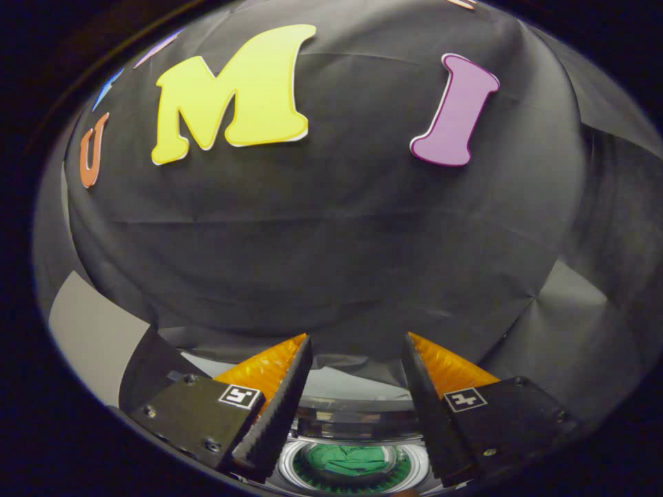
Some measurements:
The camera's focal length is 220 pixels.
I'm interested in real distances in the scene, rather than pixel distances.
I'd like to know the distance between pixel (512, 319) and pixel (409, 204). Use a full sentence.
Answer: The real-world distance between pixel (512, 319) and pixel (409, 204) is approximately 0.485 m.
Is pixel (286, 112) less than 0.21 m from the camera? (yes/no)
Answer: no
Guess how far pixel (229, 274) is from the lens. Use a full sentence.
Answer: In this image, the depth of pixel (229, 274) is roughly 0.577 m.
